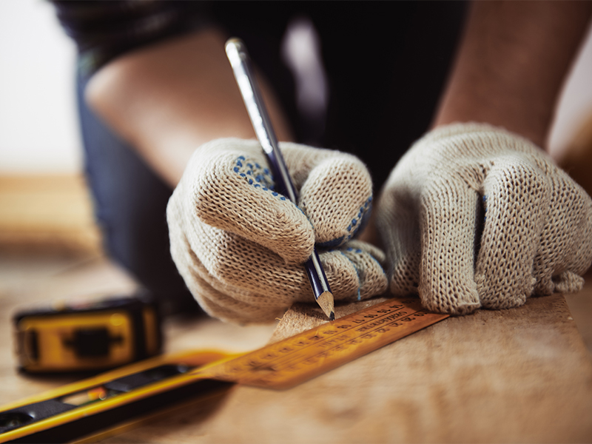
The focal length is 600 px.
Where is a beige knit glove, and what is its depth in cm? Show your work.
Pixel: (270, 229)
Edges: (169, 226), (382, 253)
Apparent span = √((382 - 169)² + (253 - 226)²) = 215 px
True span ≈ 11.4 cm
Depth = focal length · true span / apparent span = 600 · 11.4 / 215 = 31.8 cm
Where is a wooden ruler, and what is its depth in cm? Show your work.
Pixel: (325, 345)
Edges: (194, 374), (447, 316)
Apparent span = √((447 - 194)² + (374 - 316)²) = 260 px
True span ≈ 11.8 cm
Depth = focal length · true span / apparent span = 600 · 11.8 / 260 = 27.2 cm
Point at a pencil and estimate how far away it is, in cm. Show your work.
Pixel: (274, 160)
Edges: (230, 38), (332, 318)
Apparent span = √((332 - 230)² + (318 - 38)²) = 298 px
True span ≈ 16.8 cm
Depth = focal length · true span / apparent span = 600 · 16.8 / 298 = 33.8 cm
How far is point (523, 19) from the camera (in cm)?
47.2
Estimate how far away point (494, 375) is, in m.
0.252
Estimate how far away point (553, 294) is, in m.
0.334
